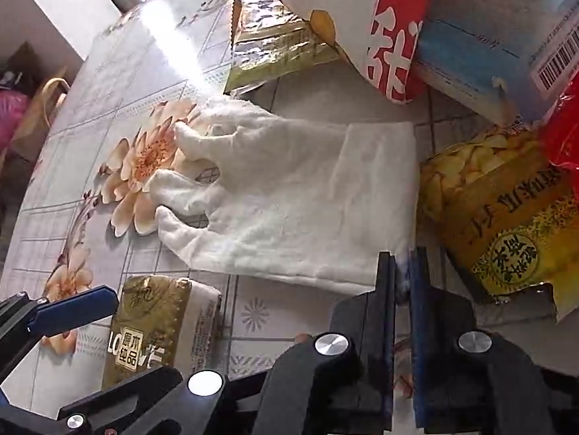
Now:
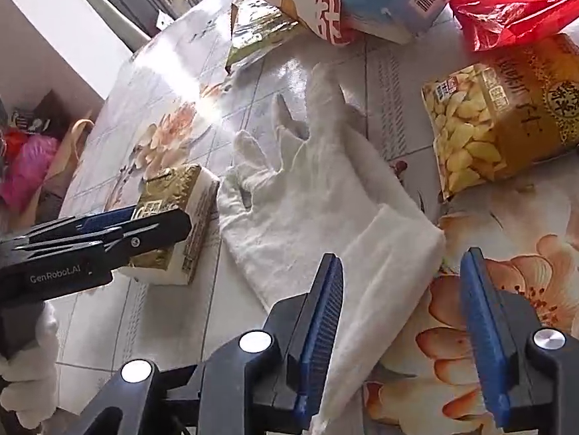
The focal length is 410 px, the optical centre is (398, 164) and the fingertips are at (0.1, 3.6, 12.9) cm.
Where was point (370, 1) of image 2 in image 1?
[466, 55]
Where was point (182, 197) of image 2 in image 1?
[169, 336]
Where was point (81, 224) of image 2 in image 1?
[33, 319]
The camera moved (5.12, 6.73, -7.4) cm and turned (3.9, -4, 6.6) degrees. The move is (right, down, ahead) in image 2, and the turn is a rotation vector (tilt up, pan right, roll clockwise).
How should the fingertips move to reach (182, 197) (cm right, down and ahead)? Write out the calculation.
In image 1: (169, 336)
Lens distortion: too large to triangulate
Depth by eye ≈ 21.7 cm
Right of the camera ≈ -12.8 cm
Down from the camera ≈ 2.0 cm
Offset = (right, down, depth) - fingertips = (-12.8, 2.0, 21.7) - (0.1, 3.6, 12.9) = (-12.9, -1.6, 8.8) cm
Is that point where the fingertips would close? no
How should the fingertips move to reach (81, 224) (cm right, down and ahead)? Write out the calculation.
In image 1: (33, 319)
Lens distortion: too large to triangulate
Depth by eye ≈ 21.0 cm
Right of the camera ≈ -21.2 cm
Down from the camera ≈ 4.0 cm
Offset = (right, down, depth) - fingertips = (-21.2, 4.0, 21.0) - (0.1, 3.6, 12.9) = (-21.3, 0.4, 8.1) cm
Is that point where the fingertips would close? no
